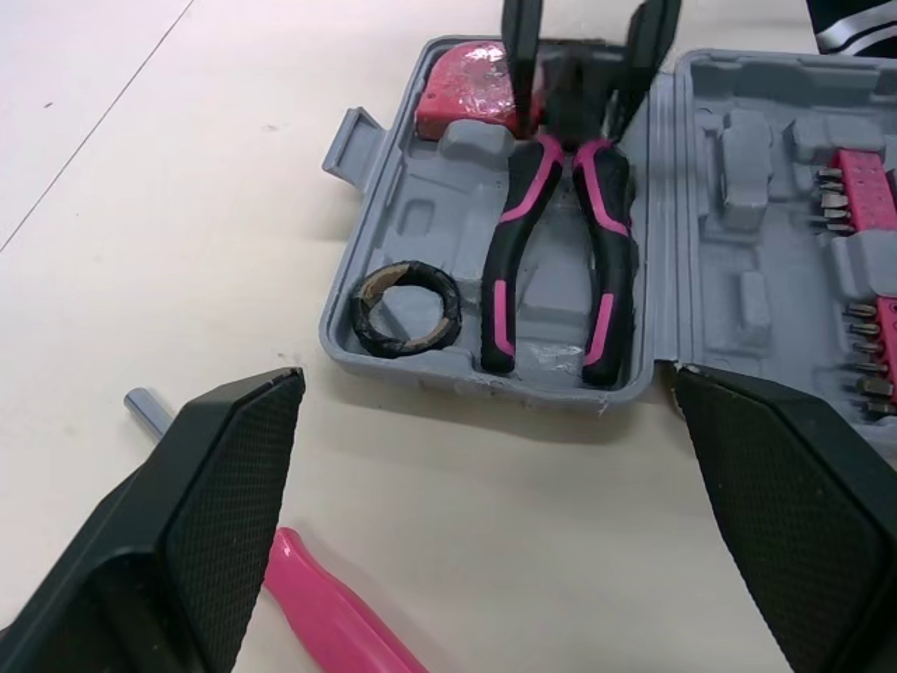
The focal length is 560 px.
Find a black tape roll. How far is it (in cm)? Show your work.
Location: (418, 274)
Edge pixels: (352, 321), (459, 296)
Apparent size = √((459 - 352)² + (321 - 296)²) = 110 px
Actual size ≈ 4.2 cm
Depth = focal length × actual size / apparent size = 560 × 4.2 / 110 = 21.4 cm
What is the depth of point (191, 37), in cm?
38.0
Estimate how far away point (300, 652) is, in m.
0.17
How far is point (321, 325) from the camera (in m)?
0.21
